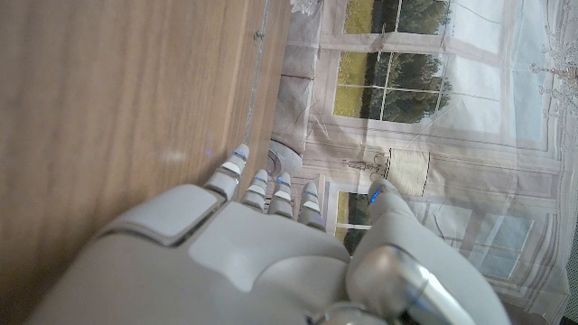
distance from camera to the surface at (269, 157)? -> 22.0in
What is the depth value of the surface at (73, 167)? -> 2.5in
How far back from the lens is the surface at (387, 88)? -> 20.6in
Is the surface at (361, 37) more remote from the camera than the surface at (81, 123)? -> yes
